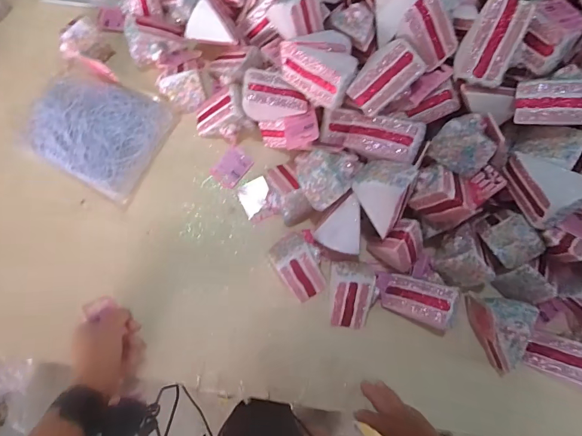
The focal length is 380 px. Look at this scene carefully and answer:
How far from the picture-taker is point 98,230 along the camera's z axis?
0.569 m

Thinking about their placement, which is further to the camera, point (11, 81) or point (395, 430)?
point (11, 81)

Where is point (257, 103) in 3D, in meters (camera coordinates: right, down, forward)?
(-0.047, -0.158, 0.514)

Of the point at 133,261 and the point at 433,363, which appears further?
the point at 433,363

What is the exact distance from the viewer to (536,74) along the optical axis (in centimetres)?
48.7

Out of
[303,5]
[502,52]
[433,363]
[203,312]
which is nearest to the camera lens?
[502,52]

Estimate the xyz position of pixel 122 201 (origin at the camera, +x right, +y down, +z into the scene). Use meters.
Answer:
(-0.263, -0.026, 0.574)

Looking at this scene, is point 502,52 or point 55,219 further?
point 55,219

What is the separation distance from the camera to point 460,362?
0.632 m

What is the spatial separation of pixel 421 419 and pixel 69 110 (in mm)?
662

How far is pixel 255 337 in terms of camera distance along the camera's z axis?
0.562 m

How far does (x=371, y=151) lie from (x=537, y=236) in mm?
244

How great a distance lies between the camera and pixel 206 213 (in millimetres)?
574

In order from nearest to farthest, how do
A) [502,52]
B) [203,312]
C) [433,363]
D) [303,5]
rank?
[502,52] → [303,5] → [203,312] → [433,363]

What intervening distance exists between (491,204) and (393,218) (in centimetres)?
21.6

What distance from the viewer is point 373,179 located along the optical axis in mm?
469

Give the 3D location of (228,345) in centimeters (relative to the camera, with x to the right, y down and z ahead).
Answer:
(-9.2, 18.4, 55.6)

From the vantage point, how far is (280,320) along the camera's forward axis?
0.566 metres

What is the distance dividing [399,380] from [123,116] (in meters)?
0.649

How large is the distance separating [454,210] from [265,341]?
0.314 meters

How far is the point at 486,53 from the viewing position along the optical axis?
461 mm

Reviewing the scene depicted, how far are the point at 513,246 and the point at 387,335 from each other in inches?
10.72

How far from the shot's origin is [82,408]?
41.4cm
